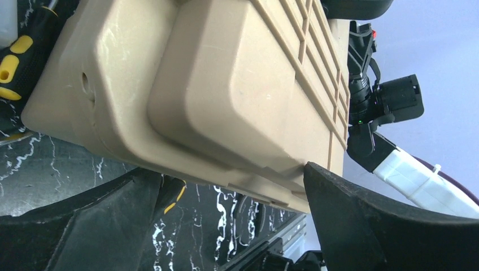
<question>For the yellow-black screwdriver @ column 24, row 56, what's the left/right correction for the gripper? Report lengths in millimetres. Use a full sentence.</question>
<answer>The TCP must translate sideways to align with the yellow-black screwdriver @ column 24, row 56, by 160 millimetres left.</answer>
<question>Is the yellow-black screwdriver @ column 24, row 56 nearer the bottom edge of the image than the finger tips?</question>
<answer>No.</answer>
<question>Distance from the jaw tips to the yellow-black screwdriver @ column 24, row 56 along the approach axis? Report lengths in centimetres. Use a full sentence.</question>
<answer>Only counting the approach direction, the yellow-black screwdriver @ column 24, row 56 is forward of the fingertip plane by 8 centimetres.</answer>
